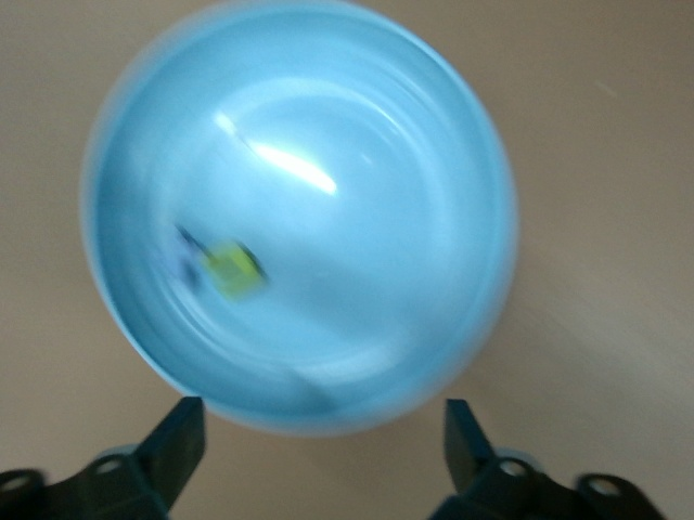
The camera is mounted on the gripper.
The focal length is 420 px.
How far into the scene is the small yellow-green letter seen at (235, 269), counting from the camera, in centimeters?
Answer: 21.4
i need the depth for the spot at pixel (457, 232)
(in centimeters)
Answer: 20.2
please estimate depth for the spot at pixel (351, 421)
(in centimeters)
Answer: 22.9
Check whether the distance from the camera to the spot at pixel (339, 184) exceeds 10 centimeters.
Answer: yep
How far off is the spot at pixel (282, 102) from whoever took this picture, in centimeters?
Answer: 20.4
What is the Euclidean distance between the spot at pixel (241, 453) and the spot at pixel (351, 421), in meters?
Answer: 0.066
